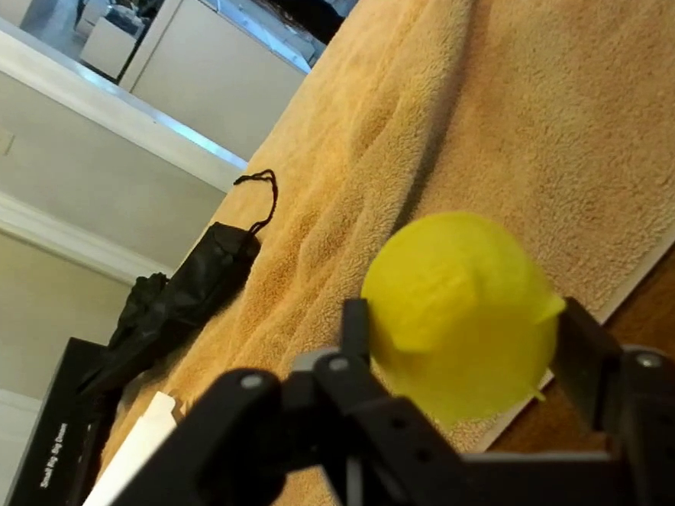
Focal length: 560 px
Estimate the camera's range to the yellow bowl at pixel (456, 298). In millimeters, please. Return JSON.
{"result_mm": 140}
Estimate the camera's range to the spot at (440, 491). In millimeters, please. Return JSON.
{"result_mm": 77}
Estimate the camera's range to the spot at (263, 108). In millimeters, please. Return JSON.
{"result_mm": 2179}
